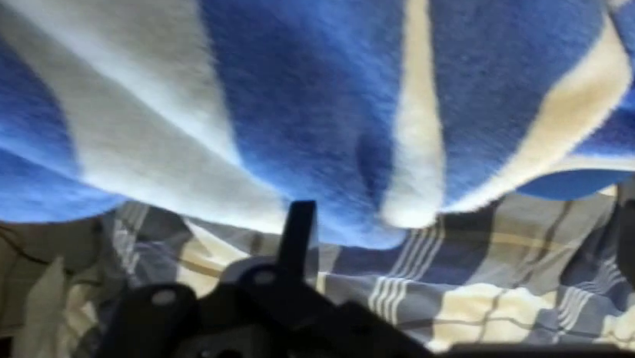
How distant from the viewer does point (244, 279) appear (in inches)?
4.60

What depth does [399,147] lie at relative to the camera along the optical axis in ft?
0.595

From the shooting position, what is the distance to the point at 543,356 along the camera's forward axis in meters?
0.093

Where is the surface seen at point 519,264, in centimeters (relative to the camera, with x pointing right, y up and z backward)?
(19.6, -8.3, -53.7)

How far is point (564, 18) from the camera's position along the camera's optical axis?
16.7 centimetres

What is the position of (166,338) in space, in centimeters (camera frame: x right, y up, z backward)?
(-2.5, -2.7, -10.0)

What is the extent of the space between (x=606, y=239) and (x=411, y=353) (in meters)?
0.539

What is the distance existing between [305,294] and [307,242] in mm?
25

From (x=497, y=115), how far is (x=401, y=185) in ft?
0.130

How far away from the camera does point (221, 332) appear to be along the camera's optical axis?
0.376 ft

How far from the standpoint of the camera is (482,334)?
0.616 meters

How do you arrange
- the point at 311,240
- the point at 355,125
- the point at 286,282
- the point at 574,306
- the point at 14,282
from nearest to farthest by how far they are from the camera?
the point at 286,282 → the point at 311,240 → the point at 355,125 → the point at 574,306 → the point at 14,282

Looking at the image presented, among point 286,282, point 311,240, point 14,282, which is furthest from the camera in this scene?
point 14,282

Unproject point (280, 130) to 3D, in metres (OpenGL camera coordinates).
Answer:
(-0.011, 0.015, -0.171)

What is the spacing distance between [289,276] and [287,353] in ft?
0.059

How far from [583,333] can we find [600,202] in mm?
221

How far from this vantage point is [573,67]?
17.6 cm

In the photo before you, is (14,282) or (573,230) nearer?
(573,230)

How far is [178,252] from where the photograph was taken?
21.03 inches

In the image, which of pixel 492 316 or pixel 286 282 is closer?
pixel 286 282

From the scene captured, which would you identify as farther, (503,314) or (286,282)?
(503,314)

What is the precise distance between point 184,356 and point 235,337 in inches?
0.52

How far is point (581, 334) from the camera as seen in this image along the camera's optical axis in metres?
0.664
